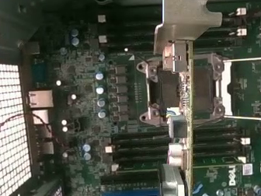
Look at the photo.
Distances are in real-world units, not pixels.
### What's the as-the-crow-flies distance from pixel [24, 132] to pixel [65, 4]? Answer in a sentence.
My estimate is 133 mm.

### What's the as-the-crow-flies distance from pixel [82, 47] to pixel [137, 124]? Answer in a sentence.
My estimate is 102 mm.

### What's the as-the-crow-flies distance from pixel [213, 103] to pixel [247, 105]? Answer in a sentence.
My estimate is 39 mm.

